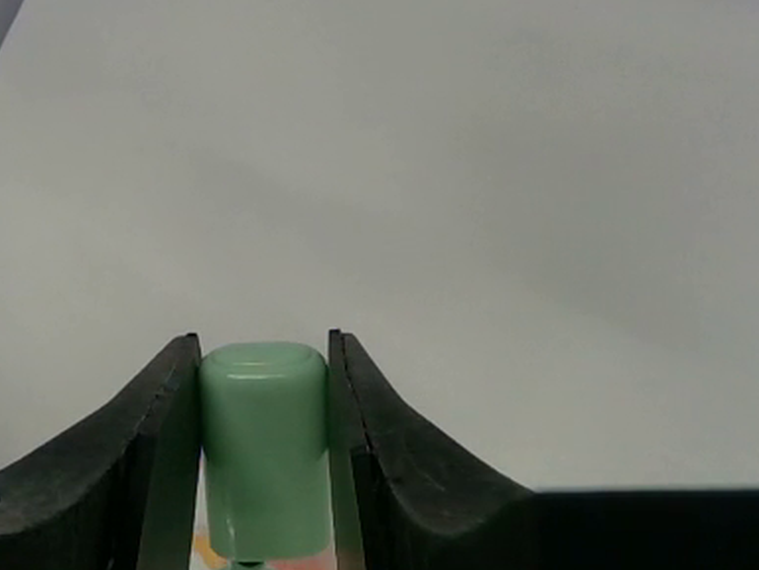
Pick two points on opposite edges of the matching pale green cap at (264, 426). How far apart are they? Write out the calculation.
Real span ~ 4.2 cm
Edge pixels: (262, 343), (268, 558)
Span in pixels = sqrt((268 - 262)**2 + (558 - 343)**2) = 215 px
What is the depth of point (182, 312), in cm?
44.4
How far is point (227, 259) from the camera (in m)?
0.44
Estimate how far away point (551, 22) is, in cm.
37.2
